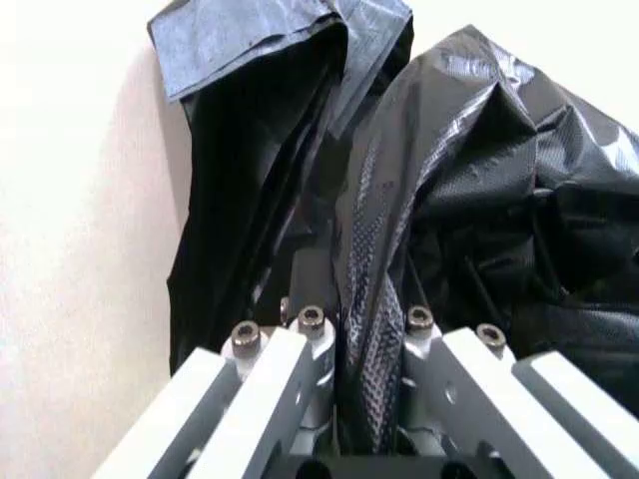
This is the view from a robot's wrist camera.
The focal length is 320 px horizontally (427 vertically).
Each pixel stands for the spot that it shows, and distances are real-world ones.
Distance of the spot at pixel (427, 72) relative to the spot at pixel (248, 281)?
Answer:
23.1 centimeters
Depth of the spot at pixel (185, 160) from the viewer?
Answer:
34.3 centimeters
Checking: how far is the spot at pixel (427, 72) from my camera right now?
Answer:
11.7 centimeters
